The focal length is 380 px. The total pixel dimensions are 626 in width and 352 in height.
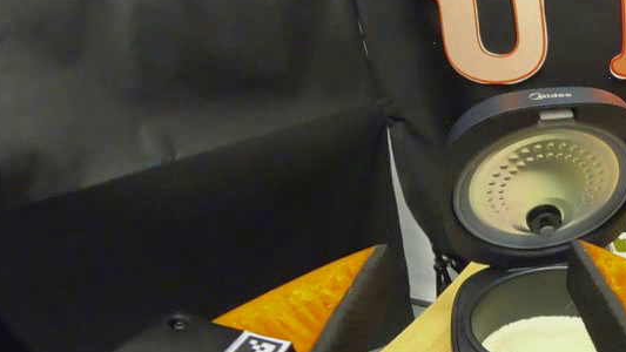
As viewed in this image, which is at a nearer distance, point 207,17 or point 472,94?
point 207,17

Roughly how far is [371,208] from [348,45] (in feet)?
1.784

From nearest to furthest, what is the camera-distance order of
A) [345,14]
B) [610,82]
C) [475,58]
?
[610,82]
[475,58]
[345,14]

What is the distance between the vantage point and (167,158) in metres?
0.674

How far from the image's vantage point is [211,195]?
745 mm

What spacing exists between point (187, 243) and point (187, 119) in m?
0.265

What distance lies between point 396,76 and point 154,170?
2.428 ft

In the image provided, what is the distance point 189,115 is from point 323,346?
678mm

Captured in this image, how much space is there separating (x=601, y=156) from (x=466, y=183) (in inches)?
5.98

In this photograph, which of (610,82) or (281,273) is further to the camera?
(281,273)

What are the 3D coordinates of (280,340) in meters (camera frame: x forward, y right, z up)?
(0.097, -0.014, -0.052)

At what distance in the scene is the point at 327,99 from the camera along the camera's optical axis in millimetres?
958

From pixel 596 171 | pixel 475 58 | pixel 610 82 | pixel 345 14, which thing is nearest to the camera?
pixel 596 171

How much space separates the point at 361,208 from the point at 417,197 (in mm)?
234

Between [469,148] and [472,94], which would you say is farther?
[472,94]

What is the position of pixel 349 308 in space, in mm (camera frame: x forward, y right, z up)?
(117, 8, -49)

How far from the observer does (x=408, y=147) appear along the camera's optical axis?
1.131 meters

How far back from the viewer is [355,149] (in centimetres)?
104.0

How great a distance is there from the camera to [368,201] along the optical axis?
1100 millimetres

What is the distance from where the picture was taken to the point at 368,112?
42.02 inches

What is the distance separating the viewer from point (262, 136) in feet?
2.698

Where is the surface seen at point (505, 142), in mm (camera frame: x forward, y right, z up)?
(330, 186, 33)

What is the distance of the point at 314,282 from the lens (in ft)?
0.453
